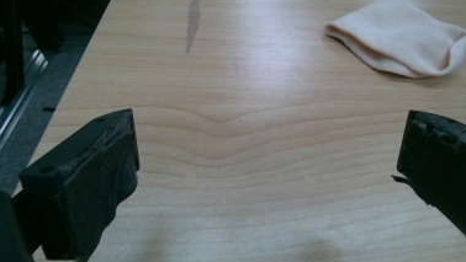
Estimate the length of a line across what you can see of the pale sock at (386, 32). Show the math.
Real size ≈ 9.0 cm
Opposite edges: (348, 13), (456, 67)
Size in pixels = √((456 - 348)² + (67 - 13)²) = 121 px
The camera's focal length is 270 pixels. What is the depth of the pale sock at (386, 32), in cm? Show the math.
Depth = focal length · real size / size in pixels = 270 · 9.0 / 121 = 20.1 cm
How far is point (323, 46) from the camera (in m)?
0.218
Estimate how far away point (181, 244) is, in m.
0.108
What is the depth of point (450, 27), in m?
0.218
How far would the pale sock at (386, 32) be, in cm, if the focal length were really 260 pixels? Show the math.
Depth = focal length · real size / size in pixels = 260 · 9.0 / 121 = 19.3 cm
